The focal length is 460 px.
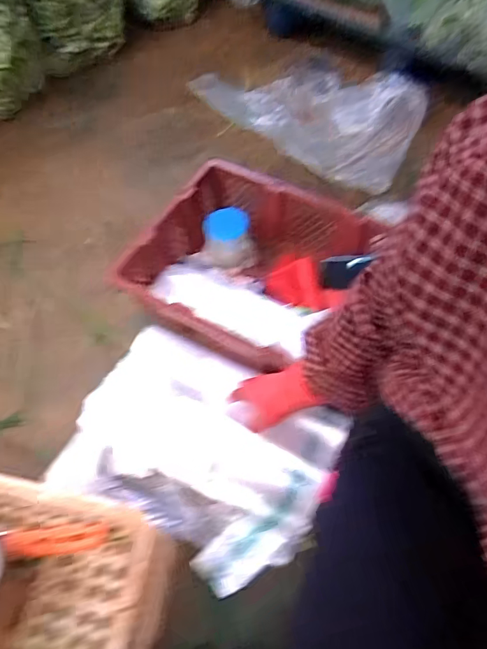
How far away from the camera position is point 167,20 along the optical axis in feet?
4.348

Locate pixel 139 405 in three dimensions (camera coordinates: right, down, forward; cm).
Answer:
(-17.0, 13.2, 75.3)

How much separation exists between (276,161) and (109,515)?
2.770 feet

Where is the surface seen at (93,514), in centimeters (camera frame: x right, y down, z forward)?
(-17.5, 22.2, 54.0)

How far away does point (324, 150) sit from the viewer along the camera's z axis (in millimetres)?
1085

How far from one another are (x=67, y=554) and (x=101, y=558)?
3.8 centimetres

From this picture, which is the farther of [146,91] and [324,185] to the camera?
[146,91]

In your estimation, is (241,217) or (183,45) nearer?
(241,217)

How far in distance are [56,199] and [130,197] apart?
0.164 metres

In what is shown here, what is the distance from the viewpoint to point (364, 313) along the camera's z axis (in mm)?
428

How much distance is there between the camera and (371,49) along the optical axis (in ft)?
3.658

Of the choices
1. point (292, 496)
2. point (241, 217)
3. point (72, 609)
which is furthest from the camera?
point (241, 217)

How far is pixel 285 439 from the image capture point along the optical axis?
0.740m

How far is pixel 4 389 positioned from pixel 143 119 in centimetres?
79.6

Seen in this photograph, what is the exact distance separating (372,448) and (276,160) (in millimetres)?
699

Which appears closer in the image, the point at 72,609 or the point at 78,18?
the point at 72,609

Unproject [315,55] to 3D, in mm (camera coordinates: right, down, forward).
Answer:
(189, -705, 1210)

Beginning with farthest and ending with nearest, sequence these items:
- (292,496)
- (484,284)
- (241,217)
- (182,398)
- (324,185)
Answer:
(324,185)
(241,217)
(182,398)
(292,496)
(484,284)

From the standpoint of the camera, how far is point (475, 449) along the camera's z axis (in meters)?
0.275

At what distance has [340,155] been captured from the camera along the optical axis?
42.21 inches

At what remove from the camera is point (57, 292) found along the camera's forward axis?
90.3cm

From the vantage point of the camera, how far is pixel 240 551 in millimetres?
659

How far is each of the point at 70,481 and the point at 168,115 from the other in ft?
3.115
